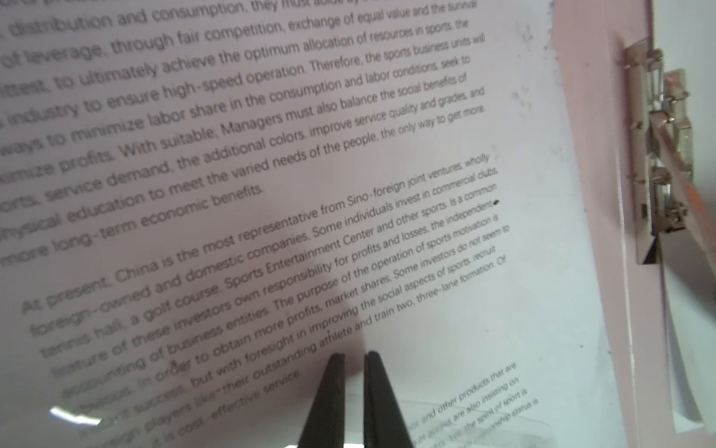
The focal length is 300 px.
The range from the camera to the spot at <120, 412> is 7.6 cm.
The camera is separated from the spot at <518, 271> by 12.0 cm.
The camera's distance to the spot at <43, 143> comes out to 6.4 cm.
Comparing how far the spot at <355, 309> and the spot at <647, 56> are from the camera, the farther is the spot at <647, 56>.
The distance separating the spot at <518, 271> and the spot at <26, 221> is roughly 14.9 cm.
